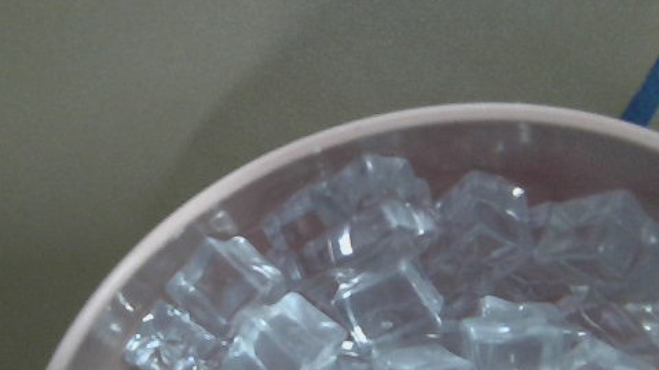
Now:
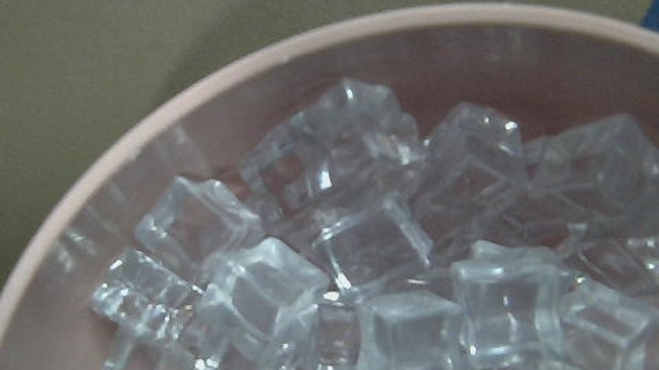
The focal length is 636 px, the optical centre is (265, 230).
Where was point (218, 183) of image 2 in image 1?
[242, 239]
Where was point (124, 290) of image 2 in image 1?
[154, 342]
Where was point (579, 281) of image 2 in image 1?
[581, 335]
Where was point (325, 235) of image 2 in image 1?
[343, 293]
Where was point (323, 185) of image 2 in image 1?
[345, 250]
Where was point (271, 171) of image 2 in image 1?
[293, 228]
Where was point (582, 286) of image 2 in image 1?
[584, 342]
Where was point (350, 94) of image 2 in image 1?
[369, 165]
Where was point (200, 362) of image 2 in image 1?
out of view
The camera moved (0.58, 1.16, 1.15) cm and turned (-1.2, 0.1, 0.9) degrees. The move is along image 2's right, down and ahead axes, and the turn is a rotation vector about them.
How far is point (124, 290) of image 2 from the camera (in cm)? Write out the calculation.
In image 1: (154, 342)
Lens distortion: small
Without the rotation = (154, 342) rotated by (1.2, -0.1, -0.9) degrees = (155, 330)
Parallax in y = 330 − 290 = 40 px
Pixels from centre = 330 − 230 = 100 px
Depth = (focal length × move down − pixels from centre × move ahead) / parallax = (636 × 1.16 − 100 × 1.15) / 40 = (737.76 − 115) / 40 = 622.76 / 40 = 15.6 cm
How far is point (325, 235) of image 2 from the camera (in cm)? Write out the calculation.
In image 1: (343, 293)
Lens distortion: small
Without the rotation = (343, 293) rotated by (1.2, -0.1, -0.9) degrees = (343, 278)
Parallax in y = 278 − 235 = 43 px
Pixels from centre = 278 − 230 = 48 px
Depth = (focal length × move down − pixels from centre × move ahead) / parallax = (636 × 1.16 − 48 × 1.15) / 43 = (737.76 − 55.2) / 43 = 682.56 / 43 = 15.9 cm
